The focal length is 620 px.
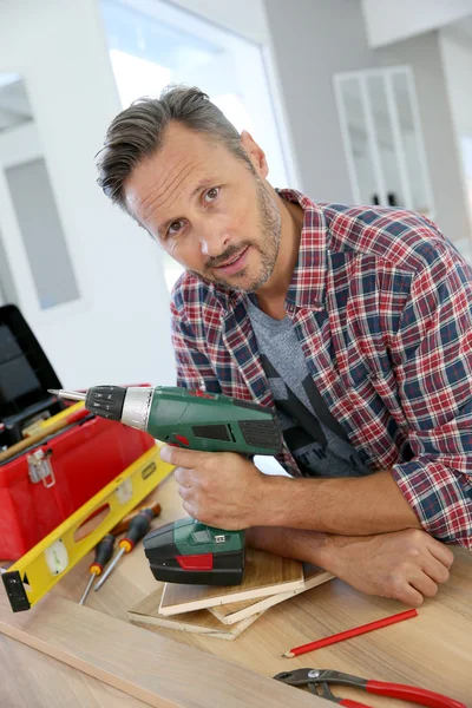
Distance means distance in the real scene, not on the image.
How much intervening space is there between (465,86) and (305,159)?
374 cm

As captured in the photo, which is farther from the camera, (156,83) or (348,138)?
(348,138)

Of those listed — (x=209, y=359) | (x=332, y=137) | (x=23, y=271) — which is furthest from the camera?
(x=332, y=137)

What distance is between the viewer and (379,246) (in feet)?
3.38

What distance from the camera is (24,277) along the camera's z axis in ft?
7.47

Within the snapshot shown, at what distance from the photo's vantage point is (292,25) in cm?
437

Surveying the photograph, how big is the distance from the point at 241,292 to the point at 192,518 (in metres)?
0.44

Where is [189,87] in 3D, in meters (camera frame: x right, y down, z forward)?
(-0.09, -0.49, 1.16)

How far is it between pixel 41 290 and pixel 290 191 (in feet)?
4.53

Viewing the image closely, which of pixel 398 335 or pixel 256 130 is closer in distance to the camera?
pixel 398 335

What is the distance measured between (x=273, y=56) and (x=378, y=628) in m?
4.00

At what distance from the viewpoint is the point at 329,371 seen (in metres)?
1.11

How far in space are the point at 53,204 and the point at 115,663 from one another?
1.94 m

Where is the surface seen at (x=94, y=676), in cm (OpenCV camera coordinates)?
(-18, 42, 81)

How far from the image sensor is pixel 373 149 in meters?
5.16

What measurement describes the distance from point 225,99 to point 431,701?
4.15 meters

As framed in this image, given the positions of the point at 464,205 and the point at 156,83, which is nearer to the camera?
the point at 156,83

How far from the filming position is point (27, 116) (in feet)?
7.53

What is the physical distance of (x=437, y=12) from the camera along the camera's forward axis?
4977mm

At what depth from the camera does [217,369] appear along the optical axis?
1.33m

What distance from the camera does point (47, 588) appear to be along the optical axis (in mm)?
1043

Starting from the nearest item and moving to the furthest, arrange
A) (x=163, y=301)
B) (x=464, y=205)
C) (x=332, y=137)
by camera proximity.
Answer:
1. (x=163, y=301)
2. (x=332, y=137)
3. (x=464, y=205)

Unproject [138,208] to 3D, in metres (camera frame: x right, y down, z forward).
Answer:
(-0.17, -0.26, 1.11)
